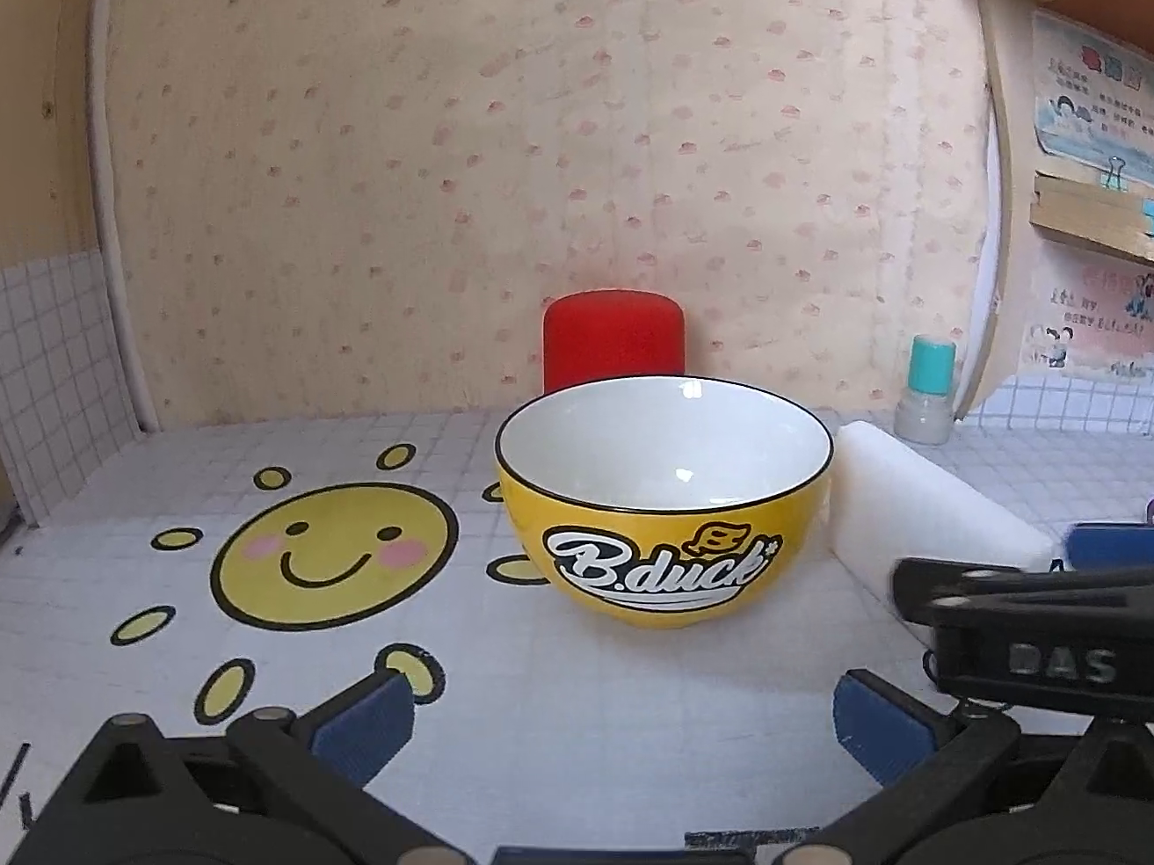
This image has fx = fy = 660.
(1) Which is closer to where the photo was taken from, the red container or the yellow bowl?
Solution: The yellow bowl
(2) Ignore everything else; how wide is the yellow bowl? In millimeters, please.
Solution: 97 mm
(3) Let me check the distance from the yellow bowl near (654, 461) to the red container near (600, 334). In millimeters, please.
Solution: 94 mm
